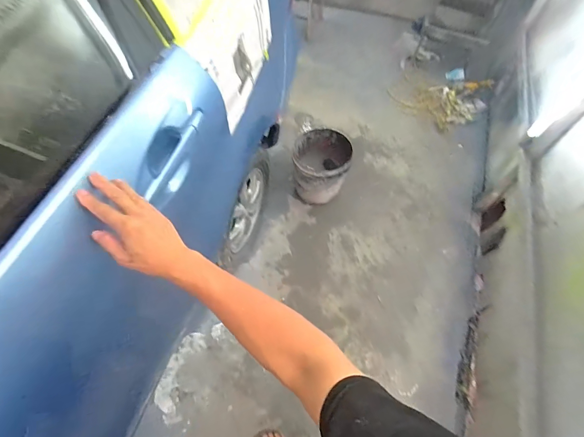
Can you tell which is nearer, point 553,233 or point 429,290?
point 553,233

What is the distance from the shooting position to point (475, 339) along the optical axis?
1.43 metres

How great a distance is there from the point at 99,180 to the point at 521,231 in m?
1.44

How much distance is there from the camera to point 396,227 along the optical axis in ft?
5.79

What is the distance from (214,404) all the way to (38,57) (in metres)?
1.33

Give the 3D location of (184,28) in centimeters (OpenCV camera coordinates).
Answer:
(-20.3, -35.9, 59.7)

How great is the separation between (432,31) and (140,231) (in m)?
2.62

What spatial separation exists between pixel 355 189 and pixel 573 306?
1.08 m

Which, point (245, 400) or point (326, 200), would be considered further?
point (326, 200)

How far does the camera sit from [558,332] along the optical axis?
3.813 ft

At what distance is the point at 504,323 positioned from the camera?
1217 millimetres

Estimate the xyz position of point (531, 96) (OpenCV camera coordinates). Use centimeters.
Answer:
(119.8, -61.0, 158.3)

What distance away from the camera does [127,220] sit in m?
0.44

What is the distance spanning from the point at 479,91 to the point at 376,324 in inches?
71.11

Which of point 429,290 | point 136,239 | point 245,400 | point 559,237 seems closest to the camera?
point 136,239

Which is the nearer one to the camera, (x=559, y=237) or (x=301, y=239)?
(x=559, y=237)

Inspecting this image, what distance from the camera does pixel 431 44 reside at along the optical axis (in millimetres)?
2351

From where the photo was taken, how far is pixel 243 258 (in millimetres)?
1662

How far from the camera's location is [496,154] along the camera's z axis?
1.83 metres

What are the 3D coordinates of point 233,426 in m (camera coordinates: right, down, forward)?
(-0.240, 0.860, 1.307)

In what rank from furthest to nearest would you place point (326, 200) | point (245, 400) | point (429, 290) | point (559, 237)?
point (326, 200)
point (429, 290)
point (245, 400)
point (559, 237)

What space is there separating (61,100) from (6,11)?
0.479 feet

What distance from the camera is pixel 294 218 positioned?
6.020 ft
